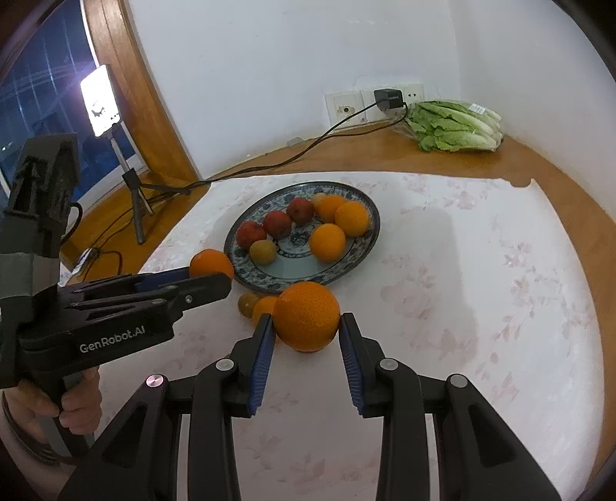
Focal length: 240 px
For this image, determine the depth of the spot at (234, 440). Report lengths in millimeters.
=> about 137 mm
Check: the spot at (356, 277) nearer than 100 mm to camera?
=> no
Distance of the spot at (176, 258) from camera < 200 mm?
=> no
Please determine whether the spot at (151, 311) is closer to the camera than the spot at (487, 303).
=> yes
